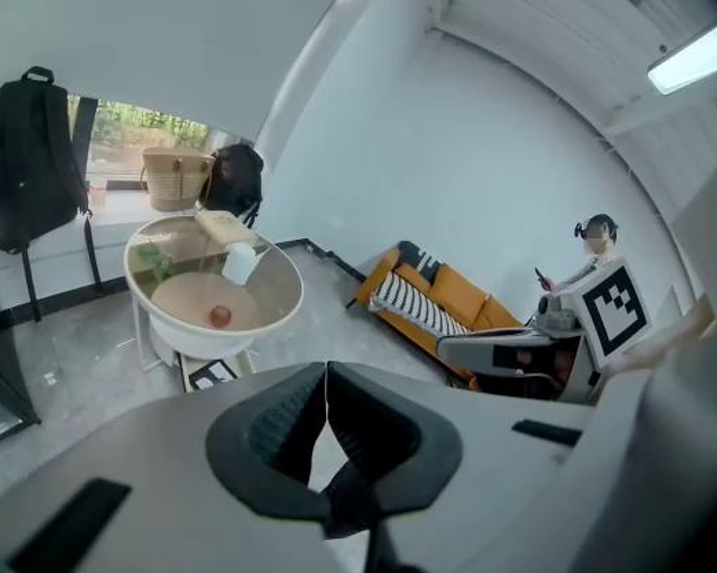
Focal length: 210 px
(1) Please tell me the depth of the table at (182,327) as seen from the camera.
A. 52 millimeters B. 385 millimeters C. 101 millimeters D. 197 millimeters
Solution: B. 385 millimeters
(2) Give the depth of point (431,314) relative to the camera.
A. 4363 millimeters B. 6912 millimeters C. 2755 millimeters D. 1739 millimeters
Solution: D. 1739 millimeters
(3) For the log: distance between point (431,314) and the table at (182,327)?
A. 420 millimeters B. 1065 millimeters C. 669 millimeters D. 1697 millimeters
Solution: D. 1697 millimeters
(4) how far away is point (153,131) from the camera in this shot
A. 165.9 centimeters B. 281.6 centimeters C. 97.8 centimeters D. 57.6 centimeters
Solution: D. 57.6 centimeters
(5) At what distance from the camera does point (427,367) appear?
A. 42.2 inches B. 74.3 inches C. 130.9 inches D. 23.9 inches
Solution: B. 74.3 inches
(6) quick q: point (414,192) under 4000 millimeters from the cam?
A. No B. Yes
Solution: B. Yes
